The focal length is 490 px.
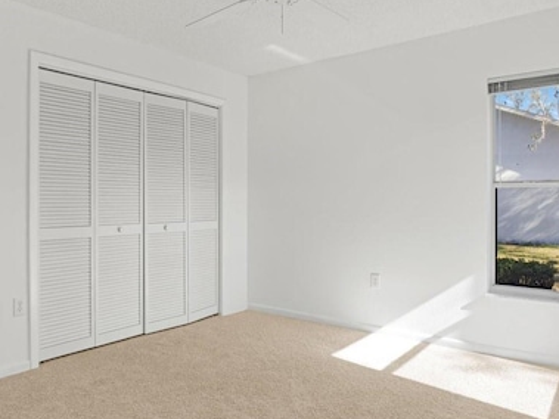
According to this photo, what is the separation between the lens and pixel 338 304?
4.50 metres

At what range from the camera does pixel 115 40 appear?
3.77 meters

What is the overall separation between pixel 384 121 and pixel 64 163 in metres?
2.59

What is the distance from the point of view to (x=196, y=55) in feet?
14.3

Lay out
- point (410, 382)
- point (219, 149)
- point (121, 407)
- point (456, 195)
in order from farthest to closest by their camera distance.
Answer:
point (219, 149) → point (456, 195) → point (410, 382) → point (121, 407)

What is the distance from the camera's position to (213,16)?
2938mm

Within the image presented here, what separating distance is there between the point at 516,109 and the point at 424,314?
1705mm

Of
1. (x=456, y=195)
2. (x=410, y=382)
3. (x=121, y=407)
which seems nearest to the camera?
(x=121, y=407)

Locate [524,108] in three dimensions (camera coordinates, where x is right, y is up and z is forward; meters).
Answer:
(1.77, 0.74, 3.71)

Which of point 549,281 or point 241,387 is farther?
point 549,281

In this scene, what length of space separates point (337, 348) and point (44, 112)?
276 centimetres

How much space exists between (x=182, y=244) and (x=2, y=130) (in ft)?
6.11

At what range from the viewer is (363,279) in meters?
4.35

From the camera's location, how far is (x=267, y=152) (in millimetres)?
4954

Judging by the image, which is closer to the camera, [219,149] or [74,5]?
[74,5]

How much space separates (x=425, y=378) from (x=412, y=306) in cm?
90

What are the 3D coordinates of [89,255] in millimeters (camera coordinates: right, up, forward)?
(-1442, -351, 3632)

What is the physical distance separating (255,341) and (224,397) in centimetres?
115

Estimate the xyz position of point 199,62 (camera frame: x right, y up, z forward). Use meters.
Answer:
(-0.75, 1.38, 4.54)

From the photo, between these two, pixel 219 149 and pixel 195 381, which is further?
pixel 219 149

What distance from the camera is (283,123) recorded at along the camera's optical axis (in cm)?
484

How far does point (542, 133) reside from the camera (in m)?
3.66

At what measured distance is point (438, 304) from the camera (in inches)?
156
